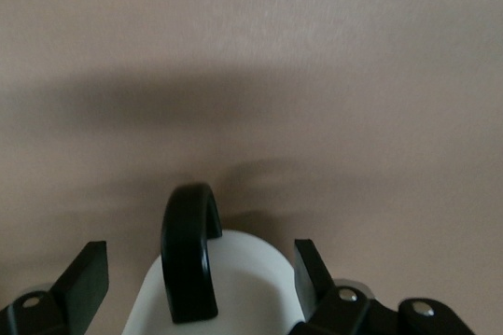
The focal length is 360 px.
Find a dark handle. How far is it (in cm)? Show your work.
Pixel: (189, 263)
Edge pixels: (191, 184), (191, 322)
Size in the image = 322 - 184 = 138 px
Real size ≈ 5.0 cm
Depth = focal length * real size / size in the image = 360 * 5.0 / 138 = 13.0 cm
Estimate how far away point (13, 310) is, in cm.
10.3
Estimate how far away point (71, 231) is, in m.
0.196
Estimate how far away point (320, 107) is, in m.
0.183
